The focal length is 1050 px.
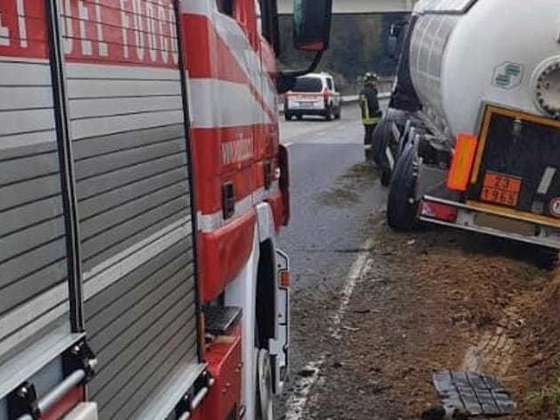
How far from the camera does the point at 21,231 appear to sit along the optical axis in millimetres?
2116

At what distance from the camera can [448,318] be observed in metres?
8.42

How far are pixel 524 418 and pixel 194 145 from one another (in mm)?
3212

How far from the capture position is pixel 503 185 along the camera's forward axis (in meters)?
10.1

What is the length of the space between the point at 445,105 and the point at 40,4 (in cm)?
821

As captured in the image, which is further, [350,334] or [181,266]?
[350,334]

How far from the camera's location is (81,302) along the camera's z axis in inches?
94.9

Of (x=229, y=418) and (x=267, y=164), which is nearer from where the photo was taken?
(x=229, y=418)

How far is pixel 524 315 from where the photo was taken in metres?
8.54

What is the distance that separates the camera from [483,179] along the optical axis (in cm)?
1008

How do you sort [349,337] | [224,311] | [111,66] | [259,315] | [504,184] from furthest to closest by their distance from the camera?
[504,184] → [349,337] → [259,315] → [224,311] → [111,66]

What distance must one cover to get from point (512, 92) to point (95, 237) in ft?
24.8

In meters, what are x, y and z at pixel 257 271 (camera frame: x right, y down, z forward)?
(-0.10, 0.28, 4.74)

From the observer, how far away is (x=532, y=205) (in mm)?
10047

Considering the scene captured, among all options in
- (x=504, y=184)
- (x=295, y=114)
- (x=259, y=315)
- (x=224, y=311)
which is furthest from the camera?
(x=295, y=114)

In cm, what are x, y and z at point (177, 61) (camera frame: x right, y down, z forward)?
(-33, -48, 341)

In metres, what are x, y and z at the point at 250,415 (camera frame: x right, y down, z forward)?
(-0.13, 0.87, 4.43)

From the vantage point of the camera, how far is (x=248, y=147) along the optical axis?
453cm

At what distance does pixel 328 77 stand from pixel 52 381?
43198 mm

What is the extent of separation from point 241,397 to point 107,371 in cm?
163

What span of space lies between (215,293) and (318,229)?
930 cm

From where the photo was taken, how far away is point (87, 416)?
2321 millimetres

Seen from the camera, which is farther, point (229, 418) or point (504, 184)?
point (504, 184)
